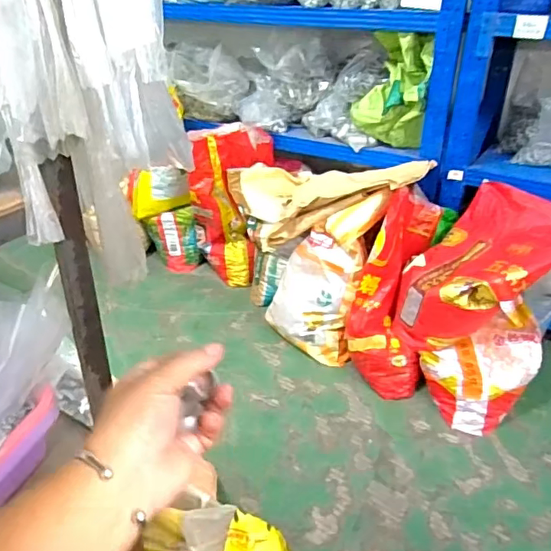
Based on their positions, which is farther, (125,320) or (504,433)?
(125,320)

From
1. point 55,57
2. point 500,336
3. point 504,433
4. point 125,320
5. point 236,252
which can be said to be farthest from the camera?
point 236,252

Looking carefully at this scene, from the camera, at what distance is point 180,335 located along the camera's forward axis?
1862mm

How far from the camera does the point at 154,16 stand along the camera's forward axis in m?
0.446

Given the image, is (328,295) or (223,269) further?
(223,269)

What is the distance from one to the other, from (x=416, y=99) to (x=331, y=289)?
2.251 feet

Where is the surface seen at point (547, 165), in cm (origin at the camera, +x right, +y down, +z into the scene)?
(90.6, -36.6, 174.0)

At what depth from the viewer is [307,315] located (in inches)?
66.72

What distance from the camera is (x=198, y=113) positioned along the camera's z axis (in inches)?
87.81

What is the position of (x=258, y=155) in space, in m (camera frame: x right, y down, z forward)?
(-0.067, -0.463, 2.020)

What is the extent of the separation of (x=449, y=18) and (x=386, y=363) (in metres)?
1.043

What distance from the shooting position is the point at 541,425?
1467mm

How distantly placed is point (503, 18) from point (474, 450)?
1227 millimetres

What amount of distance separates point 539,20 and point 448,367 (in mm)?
1008

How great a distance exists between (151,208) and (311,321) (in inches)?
34.59

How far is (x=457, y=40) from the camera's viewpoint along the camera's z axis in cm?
157.8

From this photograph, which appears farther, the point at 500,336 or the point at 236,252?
the point at 236,252

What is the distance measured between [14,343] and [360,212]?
3.889ft

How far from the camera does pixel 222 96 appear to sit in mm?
2130

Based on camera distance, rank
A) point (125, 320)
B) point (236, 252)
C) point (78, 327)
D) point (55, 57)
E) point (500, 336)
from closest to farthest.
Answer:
1. point (55, 57)
2. point (78, 327)
3. point (500, 336)
4. point (125, 320)
5. point (236, 252)

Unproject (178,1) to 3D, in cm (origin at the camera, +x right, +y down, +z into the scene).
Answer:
(-37.1, -105.0, 200.5)

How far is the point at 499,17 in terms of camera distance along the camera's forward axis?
1497mm

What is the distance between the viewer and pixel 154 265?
2.282m
